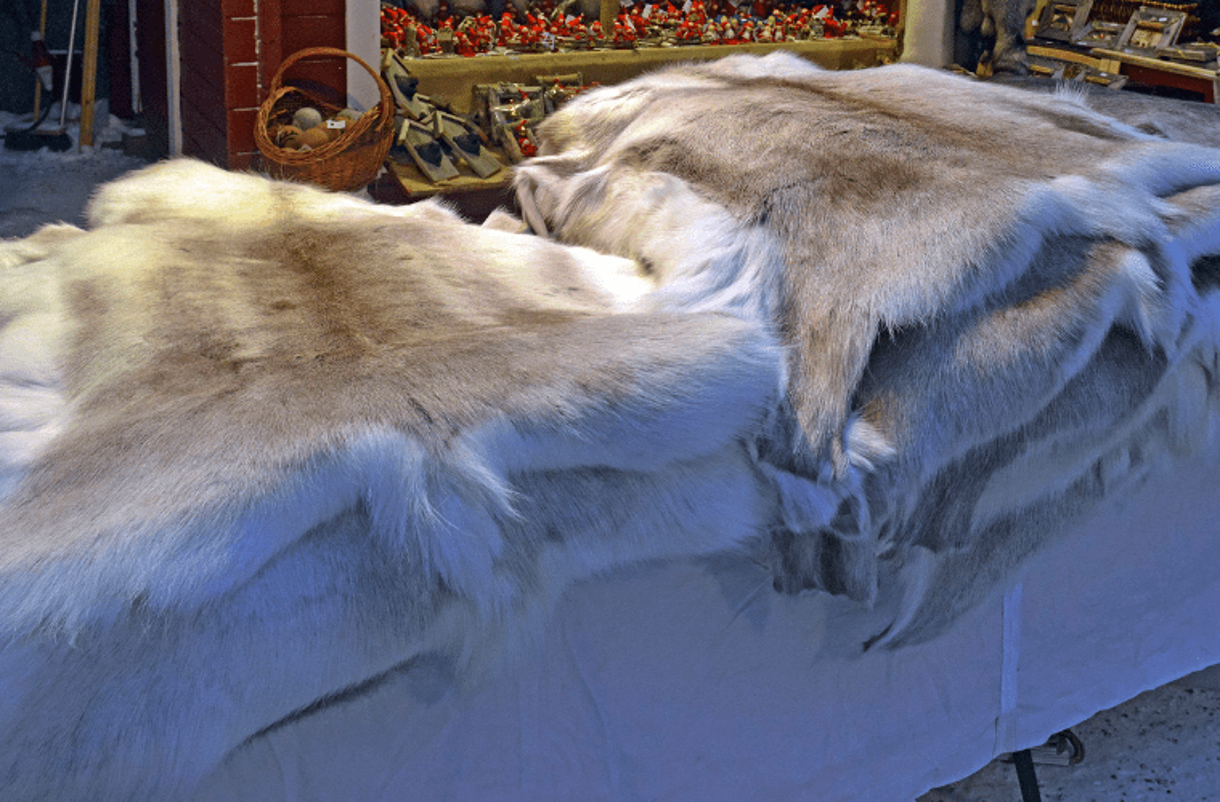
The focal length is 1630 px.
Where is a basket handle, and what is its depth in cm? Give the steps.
Pixel: (336, 53)
Edge pixels: (281, 61), (392, 97)
Apparent size = √((392 − 281)² + (97 − 61)²) = 117 px
Actual size ≈ 30.2 cm
Distance from the camera = focal length × actual size / apparent size = 1630 × 30.2 / 117 = 420.7 cm
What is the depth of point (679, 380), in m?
2.467
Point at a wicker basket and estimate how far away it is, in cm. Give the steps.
Pixel: (336, 153)
Edge pixels: (260, 106), (384, 157)
Apparent size = √((384 − 260)² + (157 − 106)²) = 134 px
Actual size ≈ 34.7 cm
Distance from the camera = focal length × actual size / apparent size = 1630 × 34.7 / 134 = 422.1 cm
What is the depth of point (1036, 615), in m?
2.695
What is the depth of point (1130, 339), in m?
2.599
